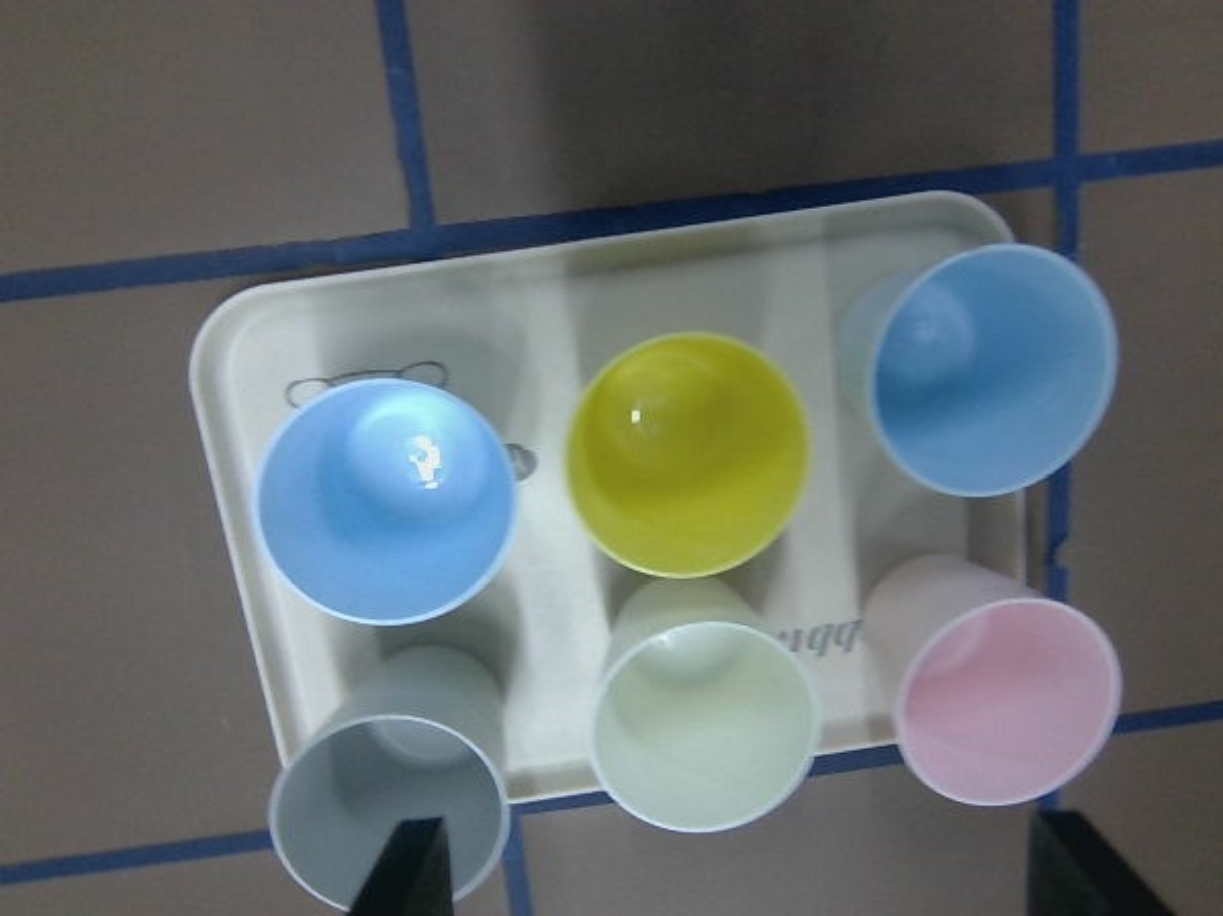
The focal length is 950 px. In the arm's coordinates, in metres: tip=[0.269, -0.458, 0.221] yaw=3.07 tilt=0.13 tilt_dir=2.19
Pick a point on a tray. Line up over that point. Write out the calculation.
Tray: pixel (506, 328)
Where the gripper would land: (650, 524)
Offset right in the image ≈ -0.052 m
Offset up in the image ≈ 0.078 m
Image right, in the arm's axes = (cos(yaw), sin(yaw)) = (cos(3.07), sin(3.07)) = (-0.997, 0.072)
Image up, in the arm's axes = (-sin(yaw), cos(yaw)) = (-0.072, -0.997)
Move = offset right × image right + offset up × image up = -0.052 × (-0.997, 0.072) + 0.078 × (-0.072, -0.997) = (0.046, -0.082) m
Target = tip + move = (0.269, -0.458) + (0.046, -0.082) = (0.315, -0.540) m
Distance to move = √(0.046² + (-0.082)²) = 0.094 m
Lined up before moving (within 0.02 m)? 0.094 ≥ 0.02, so no
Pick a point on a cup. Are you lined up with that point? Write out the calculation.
Cup: pixel (978, 358)
Where the gripper would land: (650, 524)
Offset right in the image ≈ 0.117 m
Offset up in the image ≈ 0.064 m
Image right, in the arm's axes = (cos(yaw), sin(yaw)) = (cos(3.07), sin(3.07)) = (-0.997, 0.072)
Image up, in the arm's axes = (-sin(yaw), cos(yaw)) = (-0.072, -0.997)
Move = offset right × image right + offset up × image up = 0.117 × (-0.997, 0.072) + 0.064 × (-0.072, -0.997) = (-0.121, -0.055) m
Target = tip + move = (0.269, -0.458) + (-0.121, -0.055) = (0.148, -0.513) m
Distance to move = √((-0.121)² + (-0.055)²) = 0.133 m
Lined up (within 0.02 m)? 0.133 ≥ 0.02, so no
